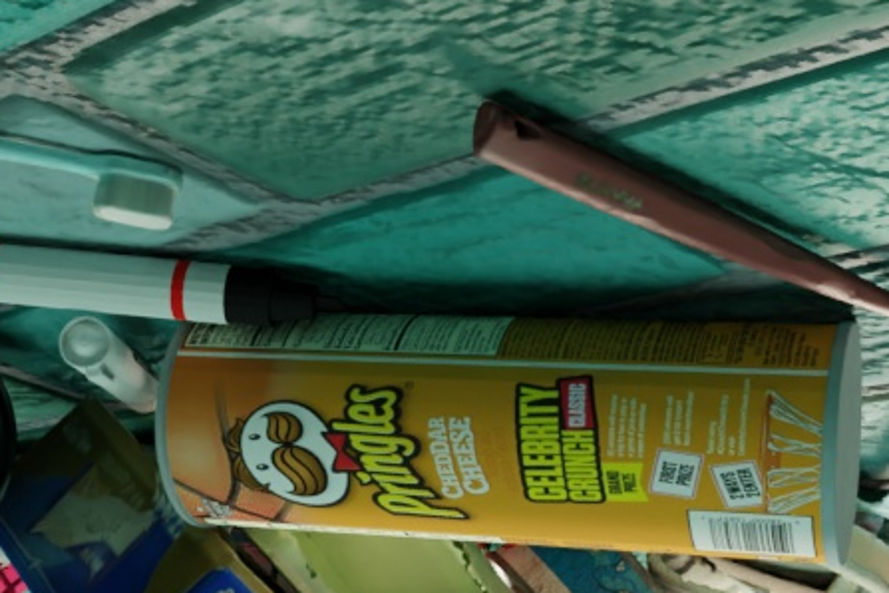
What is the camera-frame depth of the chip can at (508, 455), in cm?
58.6
